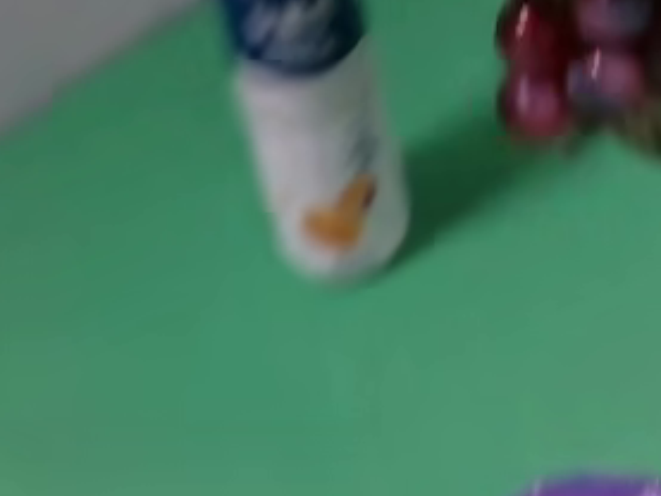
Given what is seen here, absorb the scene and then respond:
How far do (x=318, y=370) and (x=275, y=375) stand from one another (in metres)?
0.01

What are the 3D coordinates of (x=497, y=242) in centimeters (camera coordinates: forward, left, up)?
(44.6, -5.1, 0.2)

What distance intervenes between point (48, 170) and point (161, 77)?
0.06 m

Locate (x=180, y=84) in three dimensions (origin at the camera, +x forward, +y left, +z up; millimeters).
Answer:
(524, 55, 59)

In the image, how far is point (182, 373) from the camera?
42.7 centimetres

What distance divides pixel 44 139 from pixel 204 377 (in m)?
0.13

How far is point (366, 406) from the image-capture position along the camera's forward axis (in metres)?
0.41

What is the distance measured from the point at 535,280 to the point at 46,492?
0.15 m

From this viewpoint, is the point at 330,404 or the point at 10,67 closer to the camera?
the point at 330,404

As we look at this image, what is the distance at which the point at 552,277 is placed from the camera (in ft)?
1.42

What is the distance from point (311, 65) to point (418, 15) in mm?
139

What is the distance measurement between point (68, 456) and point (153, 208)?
9.5 cm

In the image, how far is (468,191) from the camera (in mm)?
466

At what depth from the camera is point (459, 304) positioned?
1.406 feet

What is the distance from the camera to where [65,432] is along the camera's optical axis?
421mm

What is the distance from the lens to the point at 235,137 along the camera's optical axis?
1.641 feet

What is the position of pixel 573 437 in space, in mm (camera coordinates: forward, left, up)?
(394, -66, -51)

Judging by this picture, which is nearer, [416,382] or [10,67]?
[416,382]

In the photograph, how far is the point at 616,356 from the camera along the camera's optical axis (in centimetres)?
41.0

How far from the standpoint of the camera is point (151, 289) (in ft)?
1.48
